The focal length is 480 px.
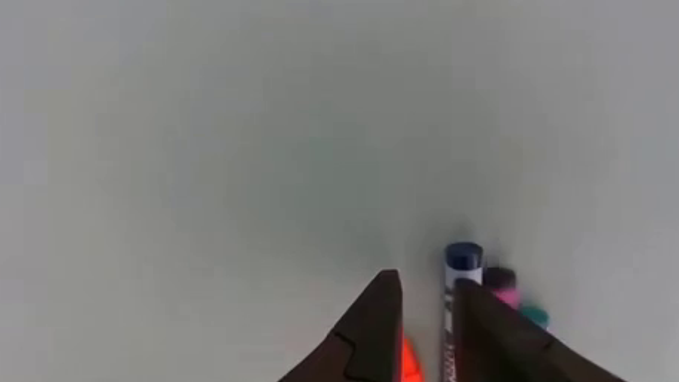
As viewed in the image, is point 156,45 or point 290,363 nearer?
point 156,45

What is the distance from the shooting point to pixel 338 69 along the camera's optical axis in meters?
0.11

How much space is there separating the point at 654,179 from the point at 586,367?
7.9 cm

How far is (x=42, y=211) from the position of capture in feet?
0.37

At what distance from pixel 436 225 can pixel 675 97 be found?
0.218ft

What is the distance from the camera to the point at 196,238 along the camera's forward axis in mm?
116

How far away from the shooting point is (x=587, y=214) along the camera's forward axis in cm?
12.0

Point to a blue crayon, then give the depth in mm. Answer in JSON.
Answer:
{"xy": [462, 260], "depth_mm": 111}

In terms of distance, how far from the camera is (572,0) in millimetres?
104

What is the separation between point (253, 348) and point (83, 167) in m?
0.06

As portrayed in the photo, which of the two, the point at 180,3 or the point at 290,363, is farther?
the point at 290,363

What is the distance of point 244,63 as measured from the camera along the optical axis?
0.345 ft

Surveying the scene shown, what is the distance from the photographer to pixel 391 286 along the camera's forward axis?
96 mm

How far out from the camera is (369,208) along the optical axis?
11.6cm

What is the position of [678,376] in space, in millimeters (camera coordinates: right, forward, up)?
(106, 138, -58)

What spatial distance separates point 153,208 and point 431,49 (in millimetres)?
72

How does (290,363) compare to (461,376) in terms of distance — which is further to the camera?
(290,363)

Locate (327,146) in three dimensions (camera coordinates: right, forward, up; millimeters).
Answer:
(-2, 111, 10)
